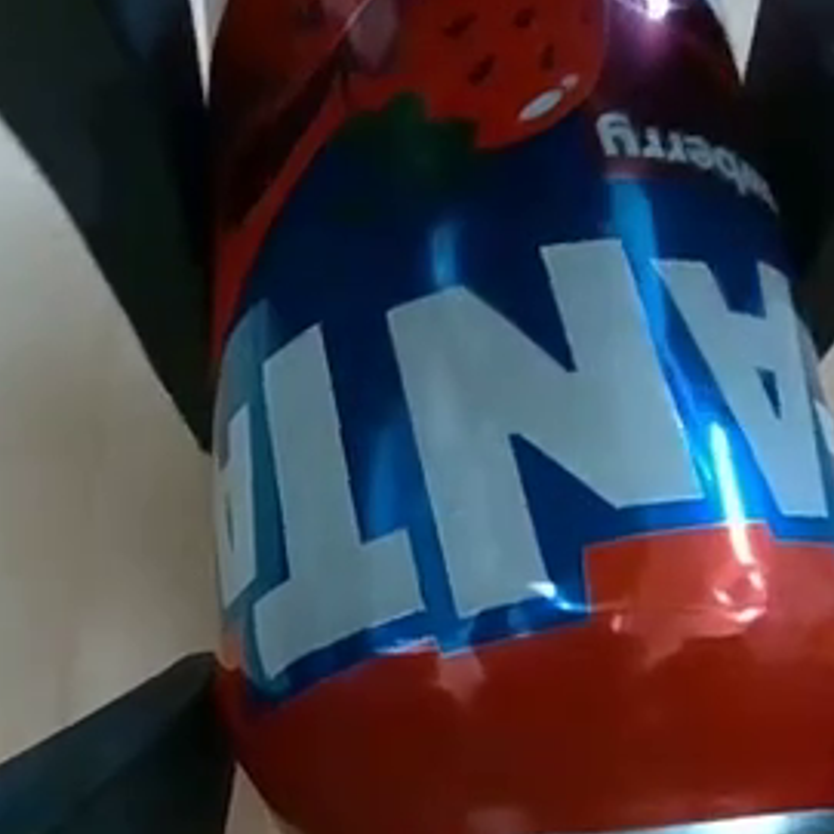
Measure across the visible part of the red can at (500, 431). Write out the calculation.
Physical size ≈ 5.7 cm
Opposite edges: (213, 445), (828, 416)
Apparent size = √((828 - 213)² + (445 - 416)²) = 616 px
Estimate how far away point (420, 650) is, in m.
0.076
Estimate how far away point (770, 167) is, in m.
0.115
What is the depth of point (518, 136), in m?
0.086
